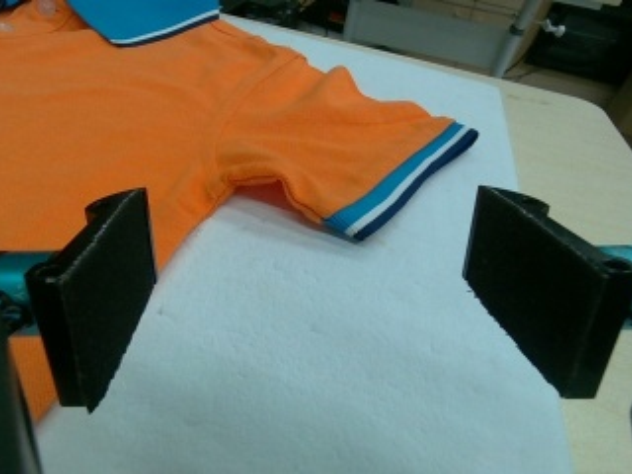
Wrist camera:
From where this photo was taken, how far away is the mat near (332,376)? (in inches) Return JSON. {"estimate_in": 5.6}
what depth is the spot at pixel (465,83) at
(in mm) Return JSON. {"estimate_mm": 374}
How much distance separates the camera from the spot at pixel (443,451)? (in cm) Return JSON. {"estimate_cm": 13.1}
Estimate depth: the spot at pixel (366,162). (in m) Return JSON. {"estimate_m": 0.231}
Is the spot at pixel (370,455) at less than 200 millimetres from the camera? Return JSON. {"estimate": true}
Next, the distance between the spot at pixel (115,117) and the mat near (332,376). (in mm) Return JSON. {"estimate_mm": 180}
